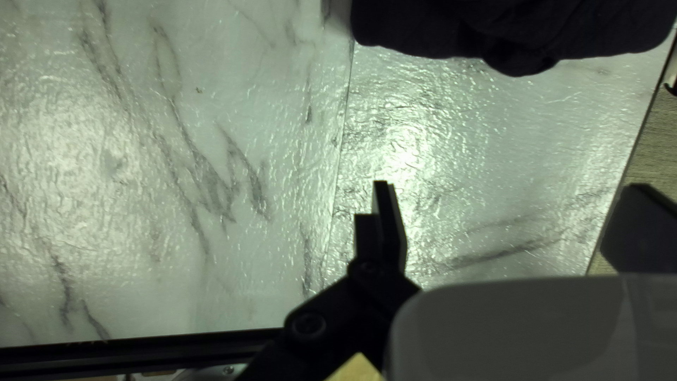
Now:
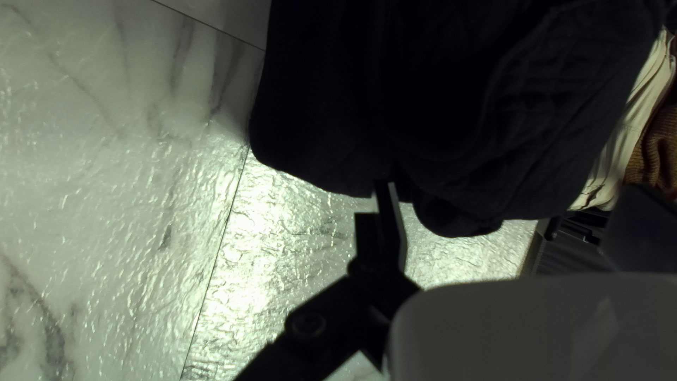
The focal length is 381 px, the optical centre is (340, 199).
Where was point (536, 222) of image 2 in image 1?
[657, 77]
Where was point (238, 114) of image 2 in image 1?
[343, 15]
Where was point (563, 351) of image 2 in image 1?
on the gripper
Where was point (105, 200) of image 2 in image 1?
[269, 91]
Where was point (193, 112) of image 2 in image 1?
[313, 20]
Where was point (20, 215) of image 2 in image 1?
[228, 105]
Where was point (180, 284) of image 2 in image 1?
[322, 148]
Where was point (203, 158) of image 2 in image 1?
[324, 53]
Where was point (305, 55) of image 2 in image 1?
out of view
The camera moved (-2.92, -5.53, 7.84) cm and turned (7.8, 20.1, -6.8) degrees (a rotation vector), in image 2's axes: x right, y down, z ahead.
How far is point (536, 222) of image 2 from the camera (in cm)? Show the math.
Same point in image 1: (657, 77)
Lens distortion: small
Without the rotation = (657, 77) rotated by (-7.8, -20.1, 6.8) degrees = (478, 173)
Parallax in x = 478 - 536 = -58 px
Pixels from centre = 478 - 340 = 138 px
Depth = (focal length * move right - pixels from centre * move ahead) / parallax = (381 * (-2.92) - 138 * 7.84) / (-58) = (-1112.52 - 1081.92) / (-58) = -2194.44 / (-58) = 37.8 cm
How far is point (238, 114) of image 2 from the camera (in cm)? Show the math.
Same point in image 1: (343, 15)
Lens distortion: small
Without the rotation = (343, 15) rotated by (-7.8, -20.1, 6.8) degrees = (227, 62)
Parallax in y = 62 - 114 = -52 px
Pixels from centre = 62 - 199 = -137 px
Depth = (focal length * move down - pixels from centre * move ahead) / parallax = (381 * (-5.53) - (-137) * 7.84) / (-52) = (-2106.93 - (-1074.08)) / (-52) = -1032.85 / (-52) = 19.9 cm
